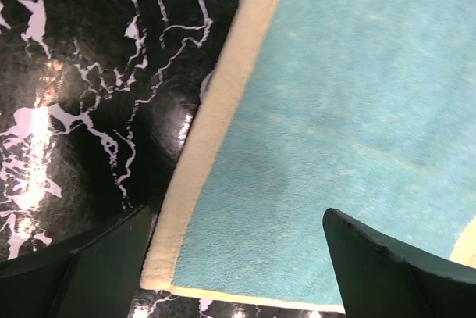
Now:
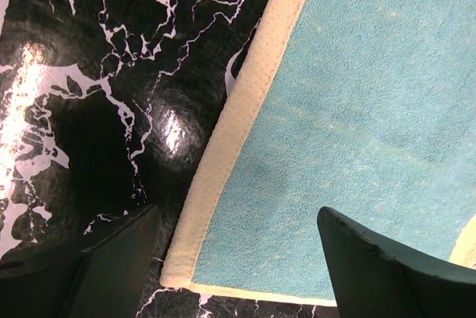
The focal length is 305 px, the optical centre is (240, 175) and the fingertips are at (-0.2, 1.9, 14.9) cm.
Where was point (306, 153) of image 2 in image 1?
[285, 158]
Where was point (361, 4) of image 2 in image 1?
[337, 9]
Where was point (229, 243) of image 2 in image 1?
[208, 248]
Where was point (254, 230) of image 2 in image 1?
[234, 235]
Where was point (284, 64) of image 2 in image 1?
[256, 71]
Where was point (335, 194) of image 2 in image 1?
[317, 198]
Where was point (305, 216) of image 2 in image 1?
[286, 220]
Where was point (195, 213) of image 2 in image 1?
[172, 218]
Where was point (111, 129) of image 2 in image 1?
[96, 158]
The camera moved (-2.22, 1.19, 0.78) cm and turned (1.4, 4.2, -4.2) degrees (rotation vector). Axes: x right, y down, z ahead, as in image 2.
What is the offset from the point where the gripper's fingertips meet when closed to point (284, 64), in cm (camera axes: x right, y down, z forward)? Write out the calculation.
Same point in image 1: (256, 71)
Lens distortion: small
Without the rotation = (256, 71) rotated by (-1.4, -4.2, 4.2) degrees = (241, 80)
Disparity in x = 241 - 284 = -43 px
Pixels from centre = 241 - 240 = 1 px
Depth = (focal length × move right - pixels from centre × move ahead) / disparity = (305 × (-2.22) - 1 × 0.78) / (-43) = (-677.1 - 0.78) / (-43) = -677.88 / (-43) = 15.8 cm
Right of the camera = (x - centre x) × depth / focal length = (284 - 240) × 15.8 / 305 = 2.3 cm
Down from the camera = (y - centre y) × depth / focal length = (64 - 175) × 15.8 / 305 = -5.8 cm
From the fingertips = (right, down, depth) - fingertips = (2.3, -5.8, 15.8) - (-0.2, 1.9, 14.9) = (2.5, -7.7, 0.9) cm
Between the fingers? no
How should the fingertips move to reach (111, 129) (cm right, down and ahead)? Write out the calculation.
Same point in image 1: (96, 158)
Lens distortion: small
Without the rotation = (96, 158) rotated by (-1.4, -4.2, 4.2) degrees = (69, 153)
Disparity in x = 69 - 111 = -42 px
Pixels from centre = 69 - 240 = -171 px
Depth = (focal length × move right - pixels from centre × move ahead) / disparity = (305 × (-2.22) - (-171) × 0.78) / (-42) = (-677.1 - (-133.38)) / (-42) = -543.72 / (-42) = 12.9 cm
Right of the camera = (x - centre x) × depth / focal length = (111 - 240) × 12.9 / 305 = -5.5 cm
Down from the camera = (y - centre y) × depth / focal length = (129 - 175) × 12.9 / 305 = -1.9 cm
From the fingertips = (right, down, depth) - fingertips = (-5.5, -1.9, 12.9) - (-0.2, 1.9, 14.9) = (-5.3, -3.8, -2.0) cm
Between the fingers? no
